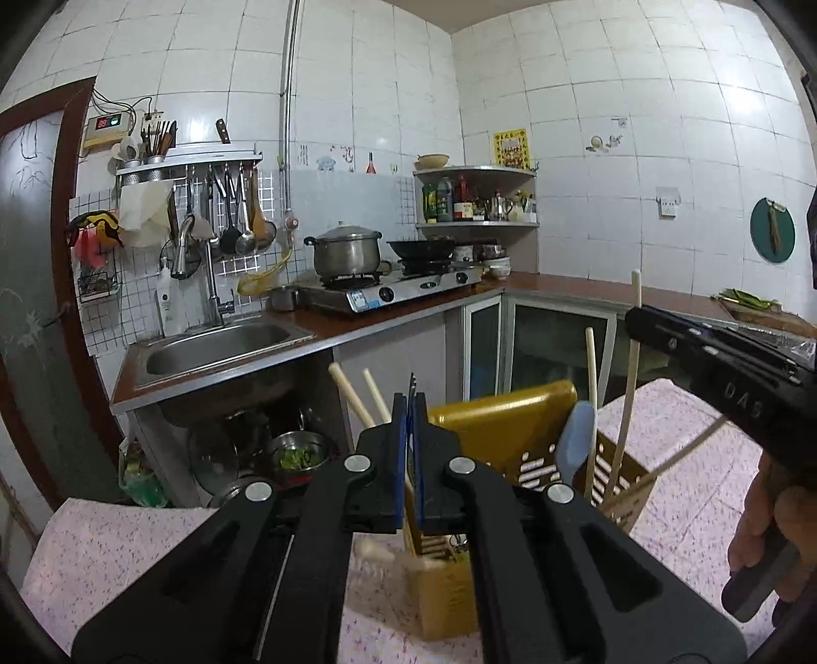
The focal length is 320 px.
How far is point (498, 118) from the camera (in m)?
1.741
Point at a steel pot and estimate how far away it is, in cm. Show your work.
Pixel: (344, 250)
Edge pixels: (314, 253), (378, 245)
Size in pixels = sqrt((378 - 314)**2 + (253 - 245)**2) = 64 px
Physical size ~ 23.3 cm
Distance from the camera = focal length * physical size / size in pixels = 320 * 23.3 / 64 = 116.5 cm
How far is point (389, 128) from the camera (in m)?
1.544
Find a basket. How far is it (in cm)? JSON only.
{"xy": [511, 432], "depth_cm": 18.6}
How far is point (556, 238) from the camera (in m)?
1.726
